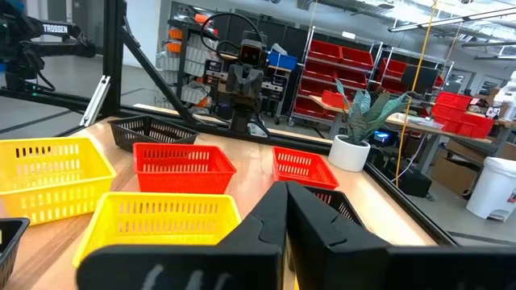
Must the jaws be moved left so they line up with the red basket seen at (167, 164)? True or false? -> true
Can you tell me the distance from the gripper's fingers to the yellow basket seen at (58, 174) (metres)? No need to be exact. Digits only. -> 0.43
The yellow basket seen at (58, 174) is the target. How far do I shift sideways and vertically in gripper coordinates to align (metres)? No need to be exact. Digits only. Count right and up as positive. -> -0.32, -0.12
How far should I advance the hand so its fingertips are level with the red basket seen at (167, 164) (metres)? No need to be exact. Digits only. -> 0.33
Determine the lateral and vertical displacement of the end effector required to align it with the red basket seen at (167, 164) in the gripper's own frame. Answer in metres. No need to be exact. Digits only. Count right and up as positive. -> -0.17, -0.14
